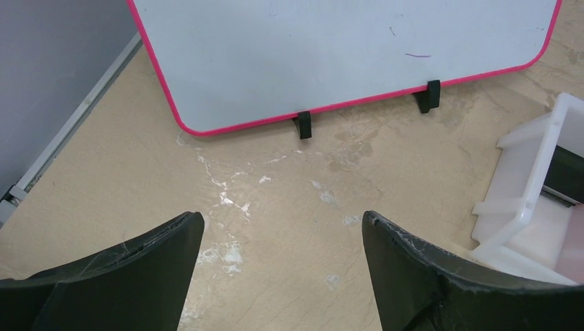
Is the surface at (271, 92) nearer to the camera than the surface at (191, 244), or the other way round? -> the surface at (191, 244)
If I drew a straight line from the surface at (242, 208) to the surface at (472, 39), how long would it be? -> 305 mm
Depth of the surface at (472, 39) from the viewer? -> 309 mm
